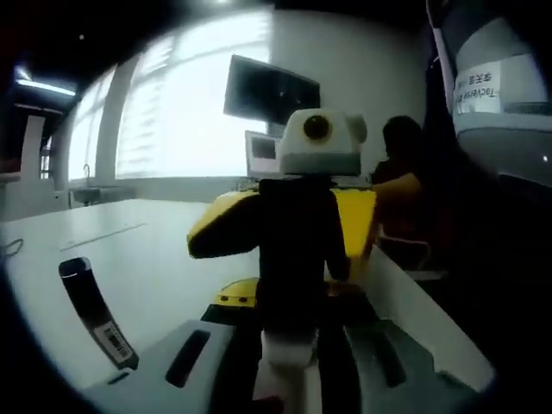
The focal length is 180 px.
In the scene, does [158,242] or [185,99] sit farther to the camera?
[185,99]

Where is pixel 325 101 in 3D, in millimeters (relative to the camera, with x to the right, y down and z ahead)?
(314, -710, 1169)

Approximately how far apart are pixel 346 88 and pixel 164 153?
1.599m

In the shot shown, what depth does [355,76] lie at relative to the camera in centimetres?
112.5

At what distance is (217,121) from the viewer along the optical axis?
4.190 feet

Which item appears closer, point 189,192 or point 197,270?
point 197,270

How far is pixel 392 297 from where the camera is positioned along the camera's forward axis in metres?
0.154

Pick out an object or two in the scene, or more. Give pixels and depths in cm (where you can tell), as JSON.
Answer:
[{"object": "white table", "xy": [129, 250], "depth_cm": 23.6}, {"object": "seated person", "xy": [401, 172]}, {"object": "monitor", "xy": [272, 90], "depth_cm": 90.2}, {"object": "barcode label", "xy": [114, 341]}, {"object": "laptop", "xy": [260, 153], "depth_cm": 96.8}]

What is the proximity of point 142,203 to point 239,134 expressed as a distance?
834 mm

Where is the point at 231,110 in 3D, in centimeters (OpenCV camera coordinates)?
(-25.1, -43.5, 80.3)

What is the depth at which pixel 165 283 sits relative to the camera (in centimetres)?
17.2

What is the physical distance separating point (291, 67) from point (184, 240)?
1.443 metres

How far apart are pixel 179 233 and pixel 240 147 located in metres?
1.014

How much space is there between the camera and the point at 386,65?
3.531ft

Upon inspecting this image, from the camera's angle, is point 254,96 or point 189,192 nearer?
point 254,96

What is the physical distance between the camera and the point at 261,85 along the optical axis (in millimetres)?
864

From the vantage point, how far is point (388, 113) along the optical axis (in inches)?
44.11

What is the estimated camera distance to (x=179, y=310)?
0.131 meters
